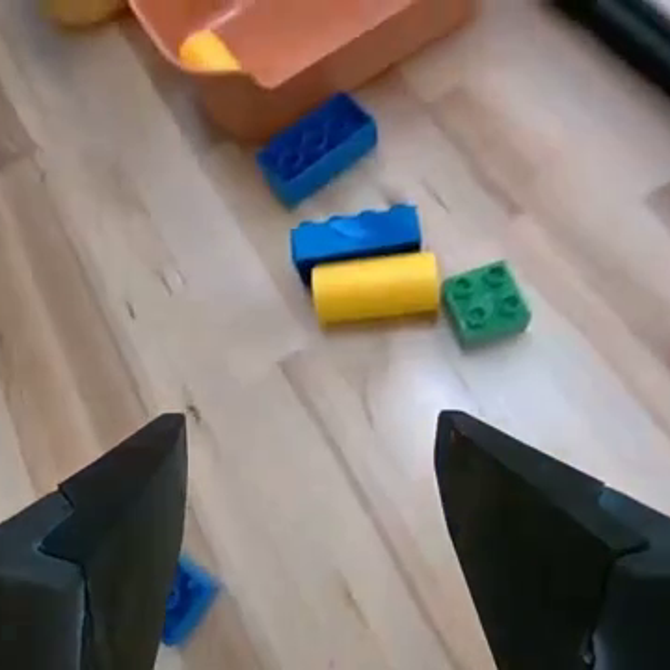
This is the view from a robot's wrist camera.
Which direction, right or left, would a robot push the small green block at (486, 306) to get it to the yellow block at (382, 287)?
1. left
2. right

1

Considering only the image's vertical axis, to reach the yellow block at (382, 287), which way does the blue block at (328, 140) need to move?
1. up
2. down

2

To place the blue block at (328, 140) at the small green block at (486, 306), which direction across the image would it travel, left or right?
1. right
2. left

1

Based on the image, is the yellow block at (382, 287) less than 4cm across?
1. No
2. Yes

2

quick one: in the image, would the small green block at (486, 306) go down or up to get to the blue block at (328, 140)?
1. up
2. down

1

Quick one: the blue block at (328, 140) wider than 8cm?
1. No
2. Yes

1

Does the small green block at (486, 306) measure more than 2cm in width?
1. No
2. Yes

2

